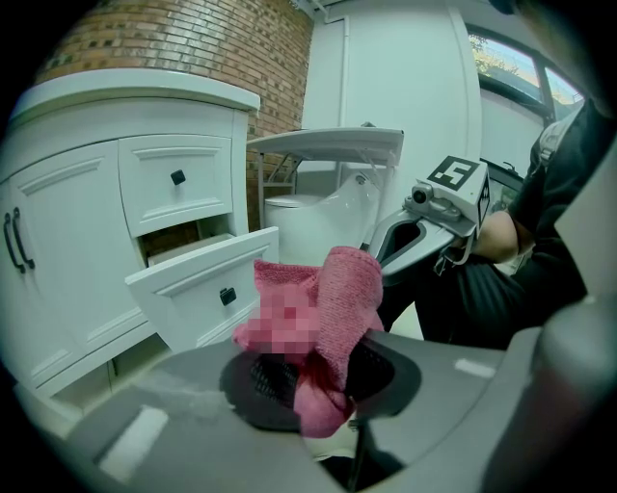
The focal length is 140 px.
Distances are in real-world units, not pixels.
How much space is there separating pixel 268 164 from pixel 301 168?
1.087 feet

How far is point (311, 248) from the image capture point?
753 mm

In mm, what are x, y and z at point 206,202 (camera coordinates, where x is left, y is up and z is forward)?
(294, 131, 346)

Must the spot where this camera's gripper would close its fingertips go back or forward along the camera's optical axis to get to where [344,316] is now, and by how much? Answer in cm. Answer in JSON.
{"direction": "back", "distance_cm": 4.0}

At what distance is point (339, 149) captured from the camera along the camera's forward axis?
0.649m

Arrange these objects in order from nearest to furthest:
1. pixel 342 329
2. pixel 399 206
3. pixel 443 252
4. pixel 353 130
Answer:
pixel 342 329 → pixel 443 252 → pixel 353 130 → pixel 399 206

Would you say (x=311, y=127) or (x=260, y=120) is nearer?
(x=260, y=120)

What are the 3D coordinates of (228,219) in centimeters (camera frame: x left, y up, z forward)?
(28.3, 10.3, 44.7)

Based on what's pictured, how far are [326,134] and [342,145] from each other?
10.1cm

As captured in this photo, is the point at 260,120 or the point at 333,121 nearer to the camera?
the point at 260,120

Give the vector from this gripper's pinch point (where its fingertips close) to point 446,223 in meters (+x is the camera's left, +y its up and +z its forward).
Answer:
(-0.143, 0.082, 0.018)

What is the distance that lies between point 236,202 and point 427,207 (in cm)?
48.1

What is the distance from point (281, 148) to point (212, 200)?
0.558m

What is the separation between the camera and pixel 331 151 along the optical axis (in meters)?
0.726

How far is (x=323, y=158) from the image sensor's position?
3.059ft

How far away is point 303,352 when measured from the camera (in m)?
0.063

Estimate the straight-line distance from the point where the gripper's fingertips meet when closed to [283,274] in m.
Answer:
0.045

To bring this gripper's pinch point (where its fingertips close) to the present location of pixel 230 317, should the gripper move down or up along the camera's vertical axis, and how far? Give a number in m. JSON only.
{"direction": "down", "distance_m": 0.096}

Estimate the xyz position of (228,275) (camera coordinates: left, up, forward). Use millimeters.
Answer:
(158, -51, 254)

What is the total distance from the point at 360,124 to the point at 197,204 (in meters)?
1.211

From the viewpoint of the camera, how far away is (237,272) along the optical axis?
0.270 meters

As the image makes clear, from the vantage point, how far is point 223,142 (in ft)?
1.044

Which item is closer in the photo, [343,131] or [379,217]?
[343,131]

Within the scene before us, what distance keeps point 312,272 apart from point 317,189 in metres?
1.225

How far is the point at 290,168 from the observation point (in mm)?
1080

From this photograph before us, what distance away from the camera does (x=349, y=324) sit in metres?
0.069

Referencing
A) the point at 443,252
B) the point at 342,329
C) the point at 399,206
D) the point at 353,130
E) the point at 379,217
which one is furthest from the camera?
the point at 399,206
